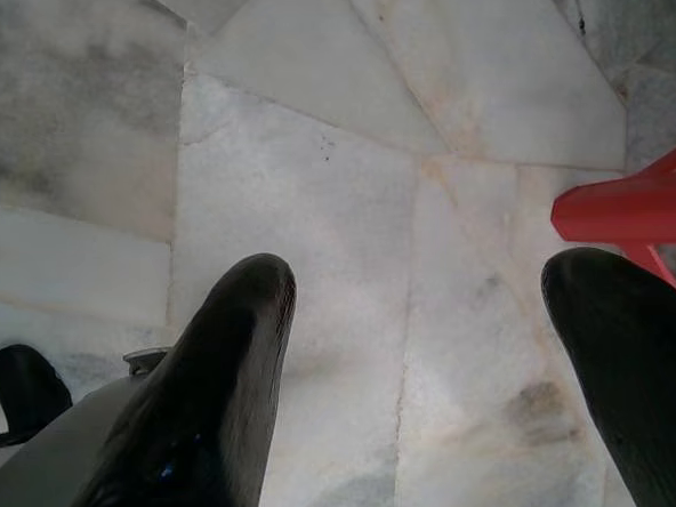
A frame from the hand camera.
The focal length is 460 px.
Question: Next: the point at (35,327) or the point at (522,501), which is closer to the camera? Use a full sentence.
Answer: Weighing the point at (35,327) against the point at (522,501) for camera distance, the nearer is the point at (35,327).

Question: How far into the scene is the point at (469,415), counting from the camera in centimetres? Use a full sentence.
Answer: In this image, the depth of the point at (469,415) is roughly 65.5 cm.

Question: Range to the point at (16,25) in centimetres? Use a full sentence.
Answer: Measured from the camera, the point at (16,25) is 54.4 cm away.

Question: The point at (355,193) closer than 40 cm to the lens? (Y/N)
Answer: N

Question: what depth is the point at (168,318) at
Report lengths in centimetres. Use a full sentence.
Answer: The estimated depth of the point at (168,318) from the camera is 58.9 cm.

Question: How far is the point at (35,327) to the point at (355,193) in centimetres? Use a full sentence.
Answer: The actual distance between the point at (35,327) and the point at (355,193) is close to 43.1 cm.

